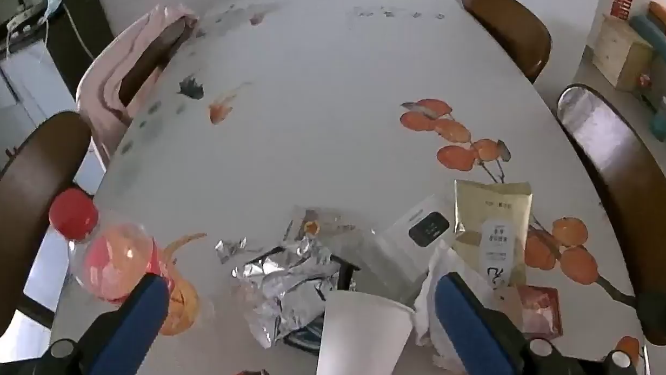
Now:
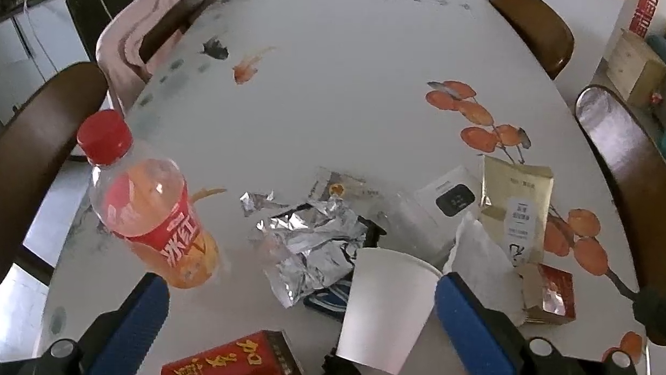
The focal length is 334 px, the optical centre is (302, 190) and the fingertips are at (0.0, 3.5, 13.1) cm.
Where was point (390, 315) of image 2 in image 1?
[362, 353]
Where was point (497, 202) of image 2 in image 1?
[471, 227]
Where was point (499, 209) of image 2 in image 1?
[474, 234]
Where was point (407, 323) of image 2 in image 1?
[380, 360]
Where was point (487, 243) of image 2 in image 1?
[464, 270]
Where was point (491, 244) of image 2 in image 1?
[468, 270]
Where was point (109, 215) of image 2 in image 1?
[91, 276]
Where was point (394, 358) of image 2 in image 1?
out of view
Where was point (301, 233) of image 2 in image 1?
[277, 276]
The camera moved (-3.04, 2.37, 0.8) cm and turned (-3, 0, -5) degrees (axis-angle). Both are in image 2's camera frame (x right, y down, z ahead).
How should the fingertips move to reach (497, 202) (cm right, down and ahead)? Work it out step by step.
Same point in image 1: (471, 227)
Lens distortion: too large to triangulate
Depth: about 29.5 cm
Right of the camera: about 19.6 cm
Down from the camera: about 1.2 cm
From the fingertips = (right, down, depth) - fingertips = (19.6, 1.2, 29.5) - (0.0, 3.5, 13.1) = (19.6, -2.3, 16.4) cm
Between the fingers? no
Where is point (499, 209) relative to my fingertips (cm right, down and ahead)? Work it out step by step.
Same point in image 1: (474, 234)
Lens distortion: too large to triangulate
Depth: about 29.4 cm
Right of the camera: about 19.8 cm
Down from the camera: about 1.8 cm
From the fingertips = (right, down, depth) - fingertips = (19.8, 1.8, 29.4) - (0.0, 3.5, 13.1) = (19.8, -1.7, 16.3) cm
Between the fingers? no
